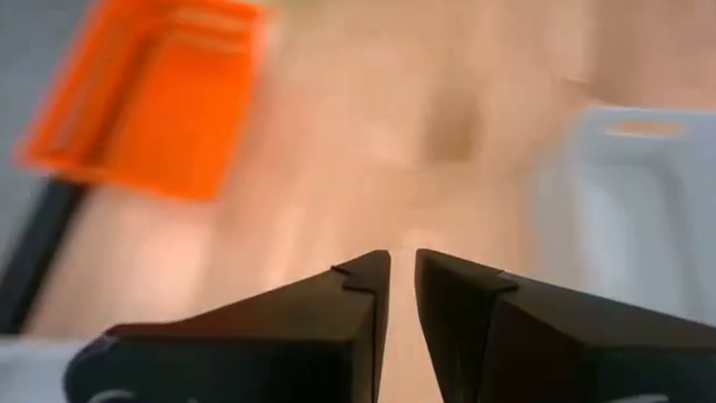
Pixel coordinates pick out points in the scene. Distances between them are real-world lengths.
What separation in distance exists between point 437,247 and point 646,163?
0.683 feet

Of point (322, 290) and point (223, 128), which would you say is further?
point (223, 128)

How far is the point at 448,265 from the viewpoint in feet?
0.27

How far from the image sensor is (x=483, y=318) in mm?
64

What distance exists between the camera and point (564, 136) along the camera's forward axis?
33.6 cm

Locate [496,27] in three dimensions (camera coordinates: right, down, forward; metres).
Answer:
(0.140, -0.177, 0.374)

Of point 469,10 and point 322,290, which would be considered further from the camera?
point 469,10

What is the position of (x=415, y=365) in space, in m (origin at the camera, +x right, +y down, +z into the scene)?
(0.043, 0.124, 0.280)

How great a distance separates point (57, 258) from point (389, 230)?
26.4 cm

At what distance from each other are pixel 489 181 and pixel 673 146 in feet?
0.57

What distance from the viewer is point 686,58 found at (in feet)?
1.19

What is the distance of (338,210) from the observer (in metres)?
0.32

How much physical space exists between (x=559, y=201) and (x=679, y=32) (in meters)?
0.24

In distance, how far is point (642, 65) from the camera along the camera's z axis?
0.36 metres

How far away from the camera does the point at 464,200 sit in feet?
1.05

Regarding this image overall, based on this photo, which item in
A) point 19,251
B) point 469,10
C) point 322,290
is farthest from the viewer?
point 469,10

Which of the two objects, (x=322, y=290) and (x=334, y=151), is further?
(x=334, y=151)

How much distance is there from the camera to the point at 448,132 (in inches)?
13.39

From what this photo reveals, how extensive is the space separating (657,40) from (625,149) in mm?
137

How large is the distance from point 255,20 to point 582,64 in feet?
1.01

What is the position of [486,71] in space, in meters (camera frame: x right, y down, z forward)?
(0.125, -0.126, 0.359)

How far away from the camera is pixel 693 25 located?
38.2 cm

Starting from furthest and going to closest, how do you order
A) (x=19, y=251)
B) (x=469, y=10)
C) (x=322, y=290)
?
(x=469, y=10) → (x=19, y=251) → (x=322, y=290)
